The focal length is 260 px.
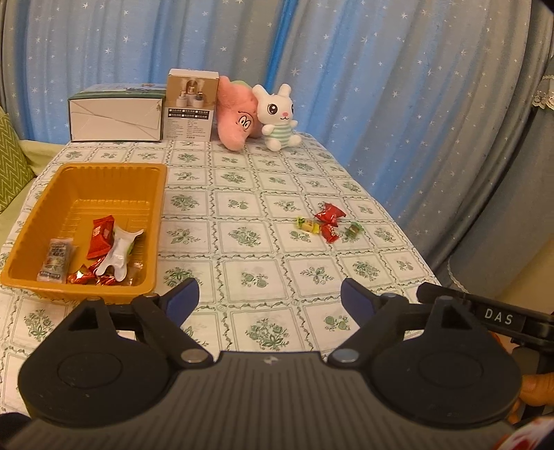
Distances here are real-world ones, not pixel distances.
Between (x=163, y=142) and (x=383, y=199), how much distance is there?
3.366 ft

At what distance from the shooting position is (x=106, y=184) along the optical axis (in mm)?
395

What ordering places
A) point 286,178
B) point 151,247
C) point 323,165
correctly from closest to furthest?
point 151,247, point 286,178, point 323,165

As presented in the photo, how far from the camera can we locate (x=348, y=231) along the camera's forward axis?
50.1 cm

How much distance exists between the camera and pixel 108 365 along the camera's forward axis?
4.9 centimetres

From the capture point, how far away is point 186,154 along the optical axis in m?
0.60

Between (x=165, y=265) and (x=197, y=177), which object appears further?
(x=197, y=177)

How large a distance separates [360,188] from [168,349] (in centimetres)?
66.0

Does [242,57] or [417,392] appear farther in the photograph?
[242,57]

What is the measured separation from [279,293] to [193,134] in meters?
0.50

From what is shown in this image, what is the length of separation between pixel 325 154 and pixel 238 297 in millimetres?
587

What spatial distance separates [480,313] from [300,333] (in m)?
0.23

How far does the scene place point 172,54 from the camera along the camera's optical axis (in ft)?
2.54

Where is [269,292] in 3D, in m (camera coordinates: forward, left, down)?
(0.350, 0.002, 0.102)

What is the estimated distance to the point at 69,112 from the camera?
0.48m

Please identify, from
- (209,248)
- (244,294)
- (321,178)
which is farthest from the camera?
(321,178)

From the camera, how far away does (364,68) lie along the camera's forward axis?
0.80 metres

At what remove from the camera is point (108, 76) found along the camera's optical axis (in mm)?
756

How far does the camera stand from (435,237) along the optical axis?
1174 millimetres

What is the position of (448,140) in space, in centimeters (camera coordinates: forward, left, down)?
(95.0, -82.6, -36.4)

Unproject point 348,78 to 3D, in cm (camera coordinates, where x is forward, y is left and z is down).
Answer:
(83.6, -29.2, -52.5)

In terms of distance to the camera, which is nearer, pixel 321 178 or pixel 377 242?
pixel 377 242

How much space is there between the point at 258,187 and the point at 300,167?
0.18 m
